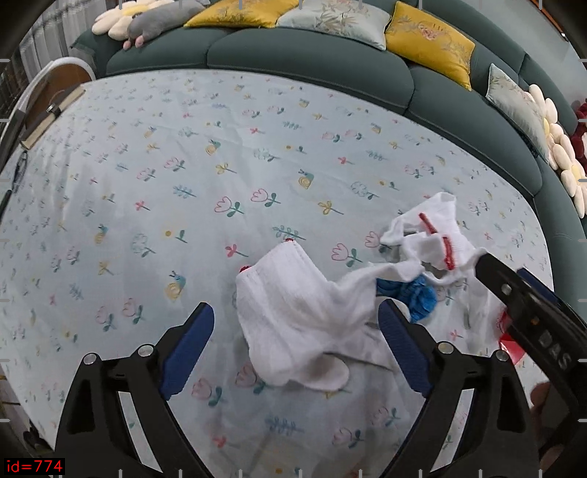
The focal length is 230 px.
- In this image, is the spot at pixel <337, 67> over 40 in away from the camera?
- no
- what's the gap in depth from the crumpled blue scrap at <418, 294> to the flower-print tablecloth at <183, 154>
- roughly 2.2 in
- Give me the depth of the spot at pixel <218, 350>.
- roughly 4.9 in
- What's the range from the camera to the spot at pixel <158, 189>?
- roughly 6.8 in
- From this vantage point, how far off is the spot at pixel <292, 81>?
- roughly 11.0 in
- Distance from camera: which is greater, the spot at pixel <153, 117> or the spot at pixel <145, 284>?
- the spot at pixel <153, 117>
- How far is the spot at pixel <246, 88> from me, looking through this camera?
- roughly 10.2 in
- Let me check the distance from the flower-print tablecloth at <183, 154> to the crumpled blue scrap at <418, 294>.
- roughly 9.2 in
